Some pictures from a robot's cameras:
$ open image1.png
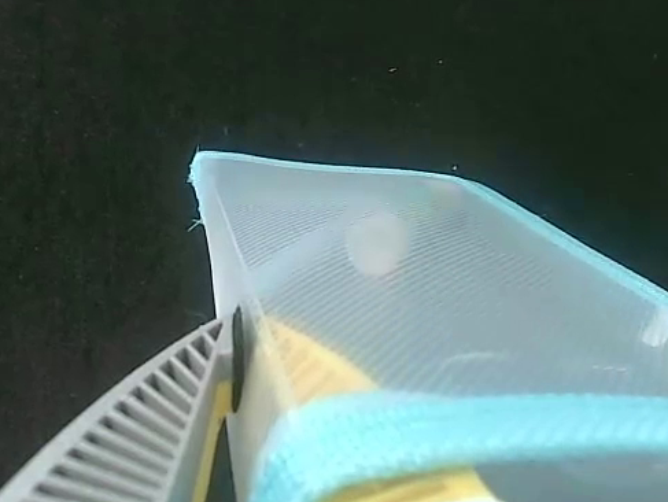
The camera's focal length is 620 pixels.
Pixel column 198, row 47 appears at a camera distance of 13.3 inches.
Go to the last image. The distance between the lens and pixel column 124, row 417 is 3.9 inches.
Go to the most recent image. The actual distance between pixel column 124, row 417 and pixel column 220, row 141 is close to 9.5 inches.
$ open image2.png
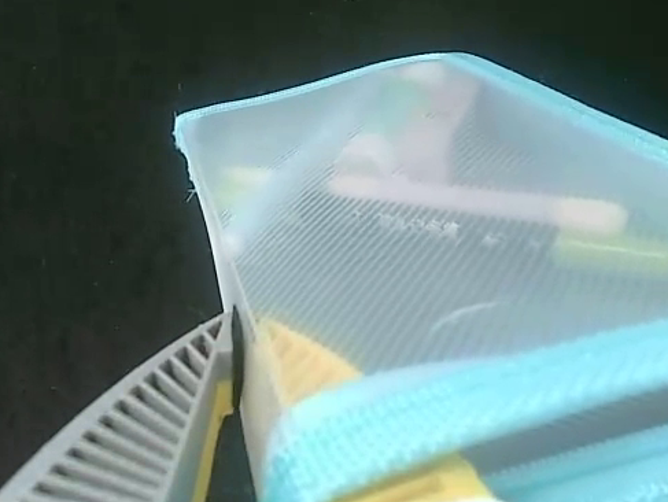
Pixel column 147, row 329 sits 11.0 inches from the camera.
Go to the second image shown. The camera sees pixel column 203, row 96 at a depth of 11.7 inches.
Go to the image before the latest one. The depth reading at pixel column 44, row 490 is 3.2 inches.
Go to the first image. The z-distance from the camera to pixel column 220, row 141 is 12.7 inches.
